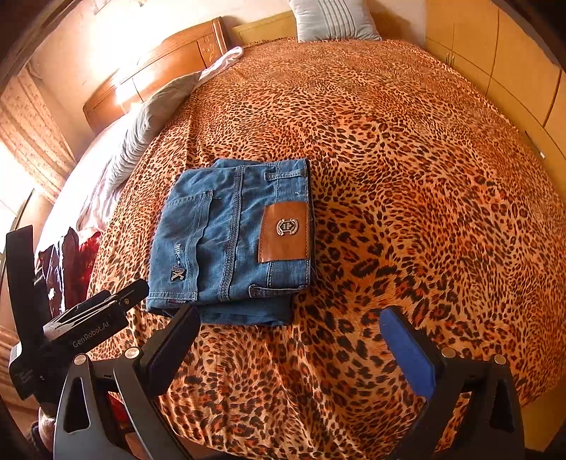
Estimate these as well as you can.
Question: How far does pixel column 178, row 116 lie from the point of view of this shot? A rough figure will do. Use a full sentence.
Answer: Pixel column 178, row 116 lies at roughly 56 cm from the camera.

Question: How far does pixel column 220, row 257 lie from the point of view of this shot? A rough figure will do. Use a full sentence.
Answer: Pixel column 220, row 257 lies at roughly 23 cm from the camera.

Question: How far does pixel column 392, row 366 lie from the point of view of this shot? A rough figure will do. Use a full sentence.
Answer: Pixel column 392, row 366 lies at roughly 19 cm from the camera.

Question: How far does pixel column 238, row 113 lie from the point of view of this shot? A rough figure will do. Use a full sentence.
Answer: Pixel column 238, row 113 lies at roughly 47 cm from the camera.

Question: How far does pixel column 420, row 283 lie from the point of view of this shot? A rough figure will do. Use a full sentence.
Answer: Pixel column 420, row 283 lies at roughly 22 cm from the camera.

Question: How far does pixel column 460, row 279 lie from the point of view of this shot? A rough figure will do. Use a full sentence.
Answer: Pixel column 460, row 279 lies at roughly 21 cm from the camera.

